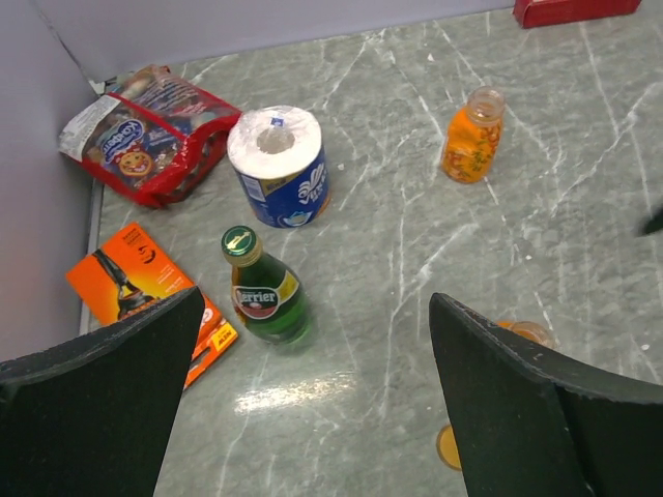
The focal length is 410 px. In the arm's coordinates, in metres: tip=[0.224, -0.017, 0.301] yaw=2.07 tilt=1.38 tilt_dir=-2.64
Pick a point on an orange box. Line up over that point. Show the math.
Orange box: pixel (145, 285)
Spot straight below the gripper: (342, 408)
Error right in the image: about -0.221 m
Error up in the image: about 0.126 m
Image right, in the arm's axes = (cos(yaw), sin(yaw)) = (cos(2.07), sin(2.07)) = (-0.479, 0.878)
Image up, in the arm's axes = (-sin(yaw), cos(yaw)) = (-0.878, -0.479)
Move = error right * image right + error up * image up = -0.221 * (-0.479, 0.878) + 0.126 * (-0.878, -0.479) = (-0.005, -0.254) m
New position = tip + move = (0.224, -0.017) + (-0.005, -0.254) = (0.219, -0.271) m
Distance to move = sqrt((-0.005)^2 + (-0.254)^2) = 0.254 m
Lined up to begin with (within 0.02 m)? 0.254 >= 0.02, so no
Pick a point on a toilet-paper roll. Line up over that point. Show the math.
Toilet-paper roll: pixel (277, 166)
Spot straight below the gripper: (342, 408)
Error right in the image: about -0.063 m
Error up in the image: about 0.223 m
Image right, in the arm's axes = (cos(yaw), sin(yaw)) = (cos(2.07), sin(2.07)) = (-0.479, 0.878)
Image up, in the arm's axes = (-sin(yaw), cos(yaw)) = (-0.878, -0.479)
Move = error right * image right + error up * image up = -0.063 * (-0.479, 0.878) + 0.223 * (-0.878, -0.479) = (-0.166, -0.162) m
New position = tip + move = (0.224, -0.017) + (-0.166, -0.162) = (0.058, -0.179) m
Distance to move = sqrt((-0.166)^2 + (-0.162)^2) = 0.232 m
Lined up to begin with (within 0.02 m)? 0.232 >= 0.02, so no
